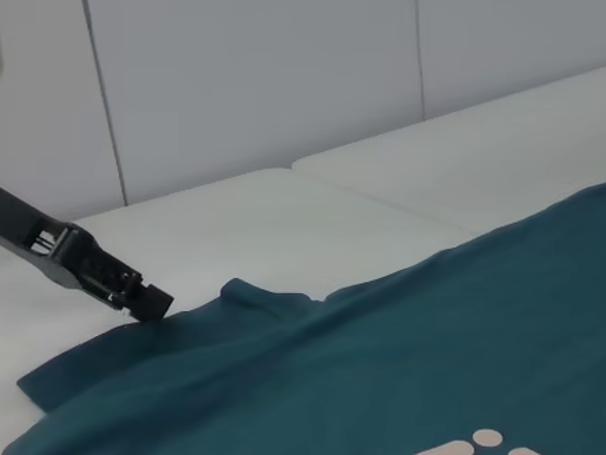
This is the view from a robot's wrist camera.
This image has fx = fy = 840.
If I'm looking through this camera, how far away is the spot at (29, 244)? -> 49.5 centimeters
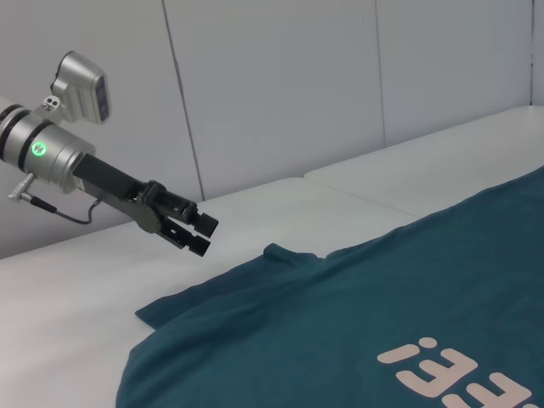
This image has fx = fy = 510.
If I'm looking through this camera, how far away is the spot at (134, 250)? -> 71.9 centimeters
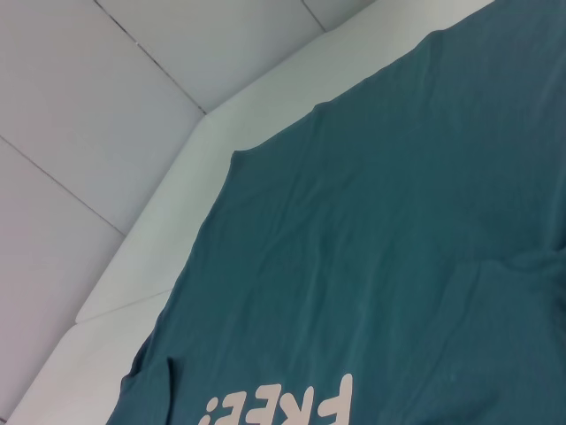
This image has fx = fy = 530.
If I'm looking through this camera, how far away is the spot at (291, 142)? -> 77.5 centimeters
